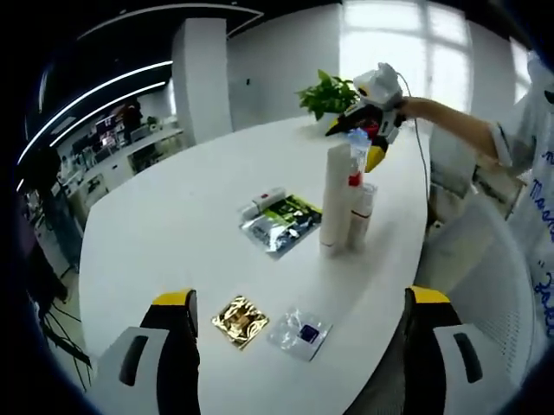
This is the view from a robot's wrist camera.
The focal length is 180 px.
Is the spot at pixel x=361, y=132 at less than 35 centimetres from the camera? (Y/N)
N
